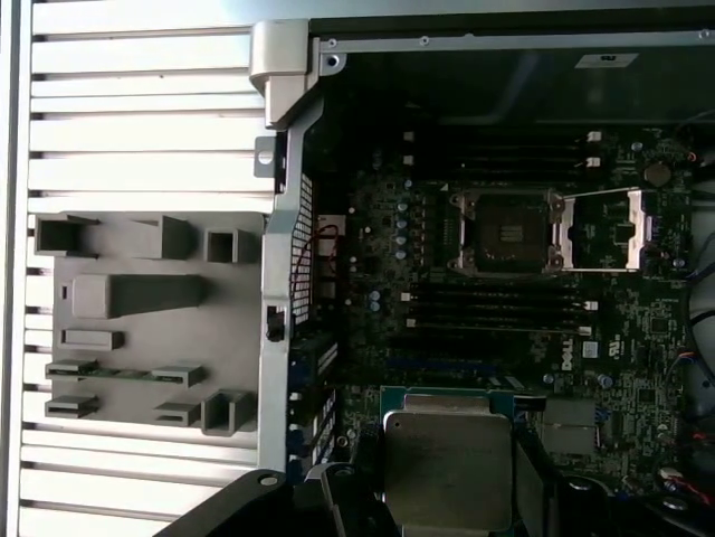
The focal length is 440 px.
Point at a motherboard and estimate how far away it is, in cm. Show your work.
Pixel: (517, 260)
Edges: (337, 283), (682, 313)
Apparent size = √((682 - 337)² + (313 - 283)²) = 346 px
Physical size ≈ 28.7 cm
Distance from the camera = focal length × physical size / apparent size = 440 × 28.7 / 346 = 36.5 cm
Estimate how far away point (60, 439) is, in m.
0.454
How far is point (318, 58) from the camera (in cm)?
24.5
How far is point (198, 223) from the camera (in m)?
0.426
